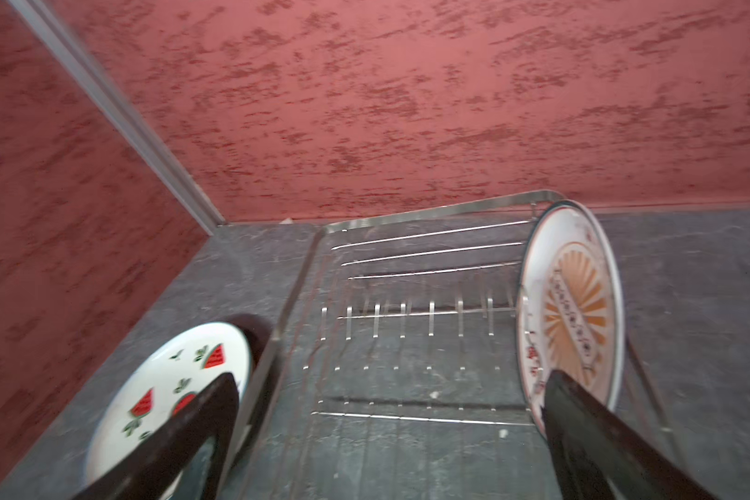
| fingers to the dish rack at pixel (398, 412) forward along the gripper's pointing direction (cm) | 15.1 |
| offset from gripper axis to the dish rack at pixel (398, 412) (cm; positive means right and up) | (1.7, -24.6) |
